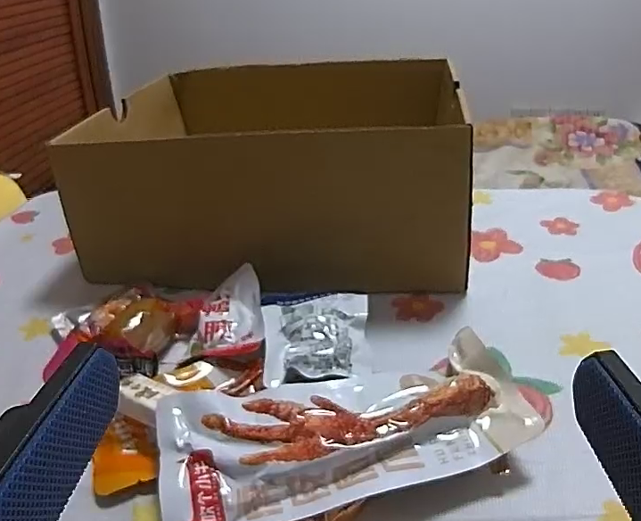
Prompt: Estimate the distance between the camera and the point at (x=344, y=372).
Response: 28.1 cm

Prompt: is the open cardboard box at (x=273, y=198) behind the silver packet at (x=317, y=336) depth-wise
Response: Yep

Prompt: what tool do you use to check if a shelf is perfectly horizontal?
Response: a spirit level

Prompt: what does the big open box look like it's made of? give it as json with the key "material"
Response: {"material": "cardboard"}

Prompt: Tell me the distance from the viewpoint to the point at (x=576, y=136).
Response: 132.2 cm

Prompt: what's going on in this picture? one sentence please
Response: an open cardboard box sits on a table with a fruit and flower print cloth, with a bunch of packaged snacks in front of it and two gripper fingers at the edges.

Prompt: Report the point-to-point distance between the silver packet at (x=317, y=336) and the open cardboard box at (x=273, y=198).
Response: 10.4 cm

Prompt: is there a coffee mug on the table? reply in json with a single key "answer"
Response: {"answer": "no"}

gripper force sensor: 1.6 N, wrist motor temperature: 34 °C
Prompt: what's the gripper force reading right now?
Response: the gripper force is reading 1.6 N.

